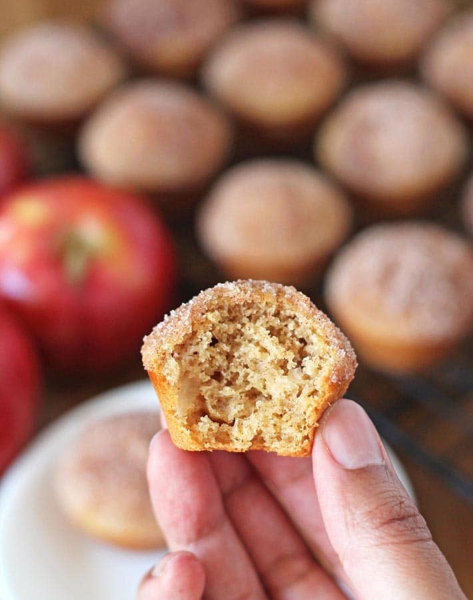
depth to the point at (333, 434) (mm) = 267
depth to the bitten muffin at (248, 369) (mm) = 280
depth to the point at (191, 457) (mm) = 307
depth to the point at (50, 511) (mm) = 375
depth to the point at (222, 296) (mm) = 274
